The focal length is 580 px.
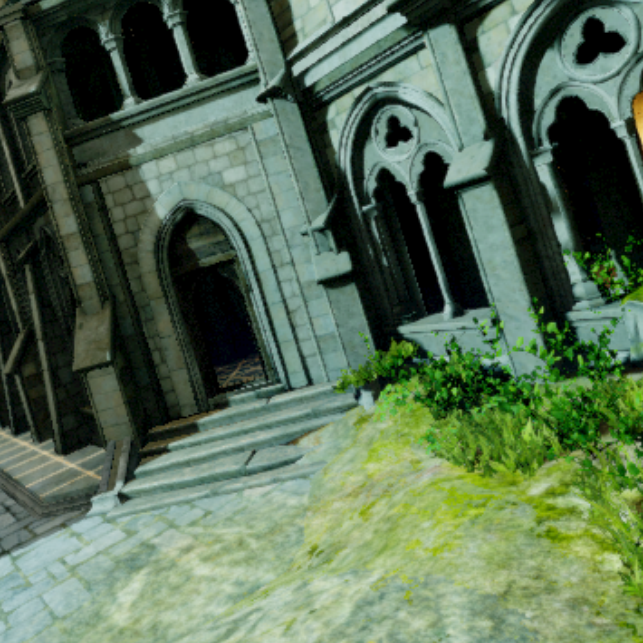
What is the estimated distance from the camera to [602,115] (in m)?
9.78

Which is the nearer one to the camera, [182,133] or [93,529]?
[93,529]

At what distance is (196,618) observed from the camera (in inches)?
243

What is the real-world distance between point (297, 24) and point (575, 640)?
31.0 feet

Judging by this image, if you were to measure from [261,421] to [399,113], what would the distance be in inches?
225

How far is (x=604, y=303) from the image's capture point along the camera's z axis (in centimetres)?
801

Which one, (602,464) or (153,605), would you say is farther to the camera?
(153,605)

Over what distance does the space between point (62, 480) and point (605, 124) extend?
1152 centimetres

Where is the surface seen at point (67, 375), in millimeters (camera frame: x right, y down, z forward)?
(-5844, 1207, 12880)

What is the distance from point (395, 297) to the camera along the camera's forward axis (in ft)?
34.7

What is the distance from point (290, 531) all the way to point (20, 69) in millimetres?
9665

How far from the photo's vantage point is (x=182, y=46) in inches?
414

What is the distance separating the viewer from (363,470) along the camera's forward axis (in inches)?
317

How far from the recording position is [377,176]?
33.0 ft

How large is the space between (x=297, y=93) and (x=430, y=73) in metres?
2.53

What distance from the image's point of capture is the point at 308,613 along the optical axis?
4820 millimetres

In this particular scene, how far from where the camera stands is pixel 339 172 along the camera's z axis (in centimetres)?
1025

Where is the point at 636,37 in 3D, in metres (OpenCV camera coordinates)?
(3.52, -3.25, 6.68)

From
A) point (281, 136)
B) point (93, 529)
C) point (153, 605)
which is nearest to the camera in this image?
point (153, 605)

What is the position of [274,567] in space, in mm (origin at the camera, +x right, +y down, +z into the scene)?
(-575, 2659, 6752)

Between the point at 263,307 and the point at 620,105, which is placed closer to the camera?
the point at 620,105

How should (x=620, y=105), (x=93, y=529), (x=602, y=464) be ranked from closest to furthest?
(x=602, y=464) → (x=620, y=105) → (x=93, y=529)

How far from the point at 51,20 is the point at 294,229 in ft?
21.1
